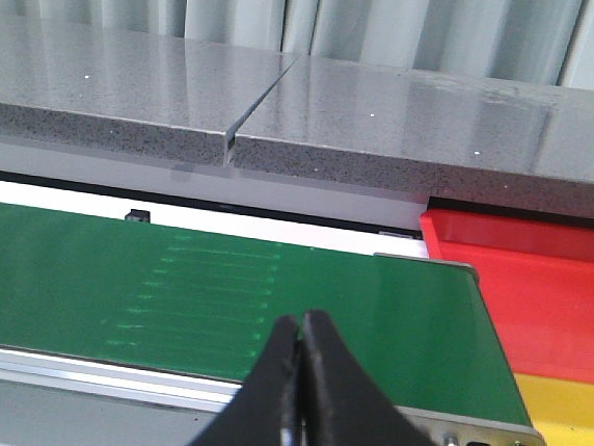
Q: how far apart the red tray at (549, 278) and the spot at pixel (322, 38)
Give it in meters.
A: 0.781 meters
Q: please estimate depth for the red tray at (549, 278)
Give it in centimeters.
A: 52.3 centimeters
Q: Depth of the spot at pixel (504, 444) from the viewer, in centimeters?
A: 25.5 centimeters
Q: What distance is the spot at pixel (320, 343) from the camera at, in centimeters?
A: 9.6 centimeters
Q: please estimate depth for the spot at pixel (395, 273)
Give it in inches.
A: 14.5 inches
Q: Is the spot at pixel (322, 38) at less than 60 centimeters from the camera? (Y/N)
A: N
